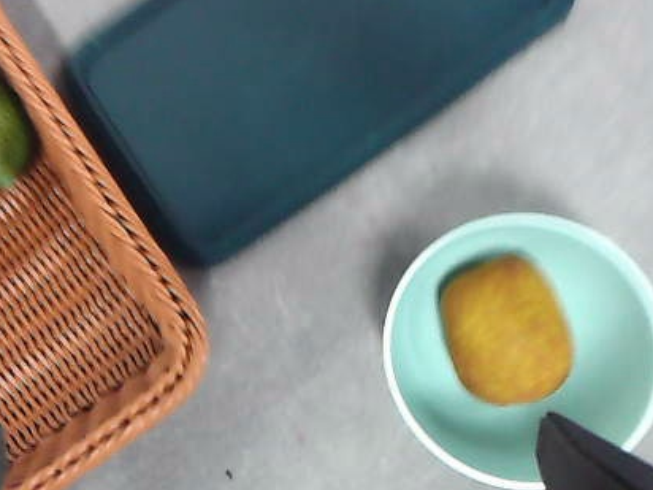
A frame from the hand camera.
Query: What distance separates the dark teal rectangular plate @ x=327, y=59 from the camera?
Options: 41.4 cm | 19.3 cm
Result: 41.4 cm
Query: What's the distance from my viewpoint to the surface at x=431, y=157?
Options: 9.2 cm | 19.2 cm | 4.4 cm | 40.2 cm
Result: 40.2 cm
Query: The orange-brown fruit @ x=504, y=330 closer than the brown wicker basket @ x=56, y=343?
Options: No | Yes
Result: Yes
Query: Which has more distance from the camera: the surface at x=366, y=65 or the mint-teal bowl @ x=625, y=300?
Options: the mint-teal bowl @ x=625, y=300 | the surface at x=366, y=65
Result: the surface at x=366, y=65
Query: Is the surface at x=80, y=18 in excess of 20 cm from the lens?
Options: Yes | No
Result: Yes
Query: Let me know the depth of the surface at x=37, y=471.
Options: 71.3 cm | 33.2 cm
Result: 33.2 cm
